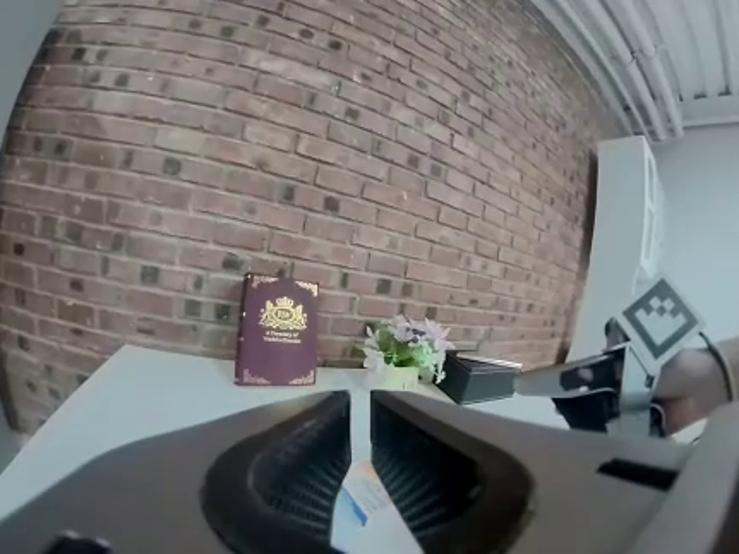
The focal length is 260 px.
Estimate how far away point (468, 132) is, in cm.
74.7
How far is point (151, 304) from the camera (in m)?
0.474
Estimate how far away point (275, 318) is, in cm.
50.4
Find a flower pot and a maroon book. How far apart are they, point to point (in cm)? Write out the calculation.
Flower pot: pixel (393, 376), depth ≈ 52.3 cm
Maroon book: pixel (278, 318), depth ≈ 50.8 cm
Gap across the image ≈ 27.2 cm
Depth gap = 52.3 − 50.8 = 1.5 cm
Total distance = √(gap across the image² + depth gap²) = √(27.2² + 1.5²) = 27.2 cm
